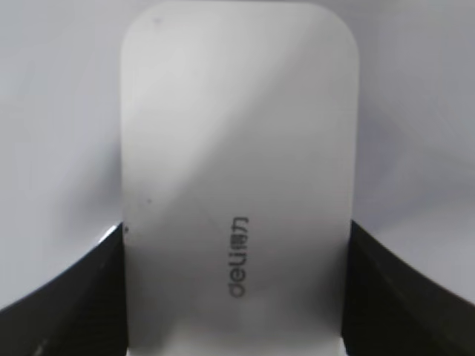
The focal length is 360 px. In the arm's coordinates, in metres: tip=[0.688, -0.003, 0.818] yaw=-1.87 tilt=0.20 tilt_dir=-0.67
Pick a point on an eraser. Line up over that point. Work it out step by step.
Eraser: at (237, 178)
Spot straight below the gripper: (235, 240)
Error right in the image: about -0.001 m
Error up in the image: about 0.028 m
Image right, in the arm's axes = (cos(yaw), sin(yaw)) = (cos(-1.87), sin(-1.87)) = (-0.295, -0.956)
Image up, in the arm's axes = (-sin(yaw), cos(yaw)) = (0.956, -0.295)
Move = error right * image right + error up * image up = -0.001 * (-0.295, -0.956) + 0.028 * (0.956, -0.295) = (0.027, -0.007) m
New position = tip + move = (0.688, -0.003) + (0.027, -0.007) = (0.715, -0.010) m
Distance to move = sqrt(0.027^2 + (-0.007)^2) = 0.028 m
Lined up to begin with (within 0.02 m)? 0.028 >= 0.02, so no
